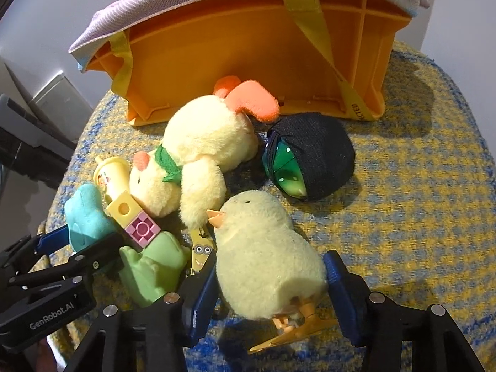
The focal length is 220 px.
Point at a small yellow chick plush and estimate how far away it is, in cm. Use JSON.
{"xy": [266, 250], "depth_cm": 9.4}
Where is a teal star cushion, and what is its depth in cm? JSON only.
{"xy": [85, 218], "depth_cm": 11.8}
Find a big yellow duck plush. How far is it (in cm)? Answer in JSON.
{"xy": [206, 139], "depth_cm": 13.3}
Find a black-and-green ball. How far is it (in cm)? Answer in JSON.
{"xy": [313, 157], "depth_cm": 12.3}
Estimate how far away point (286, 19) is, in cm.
10.8
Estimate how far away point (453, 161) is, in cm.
15.6
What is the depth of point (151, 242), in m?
0.135
